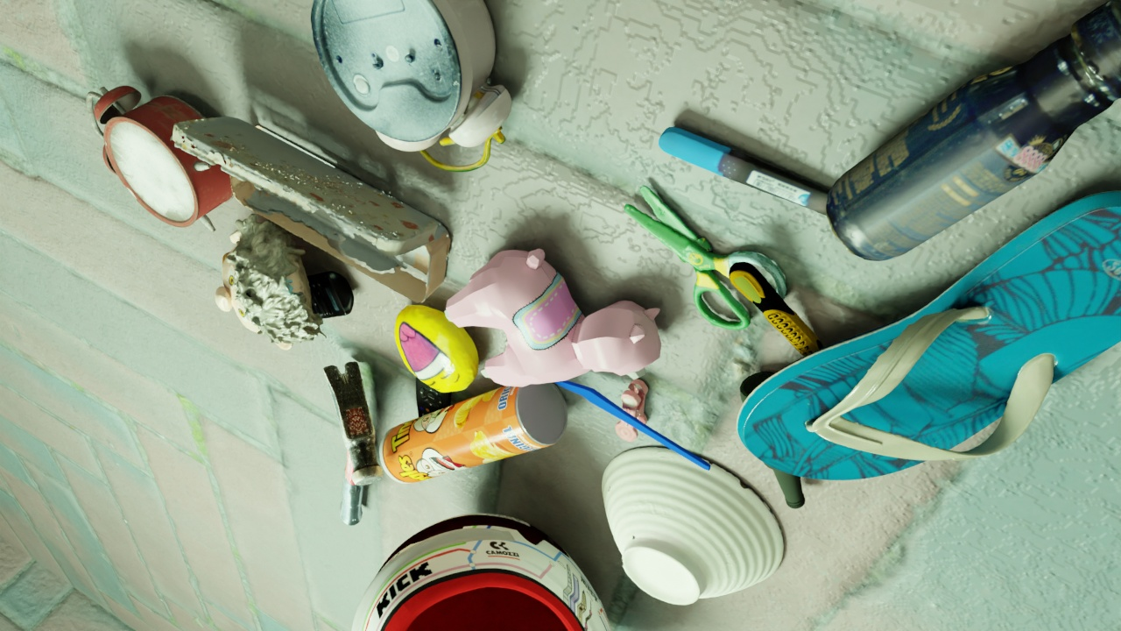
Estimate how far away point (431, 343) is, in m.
0.72
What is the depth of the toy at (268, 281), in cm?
77.5
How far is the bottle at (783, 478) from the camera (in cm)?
60.9
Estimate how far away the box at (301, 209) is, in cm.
66.2
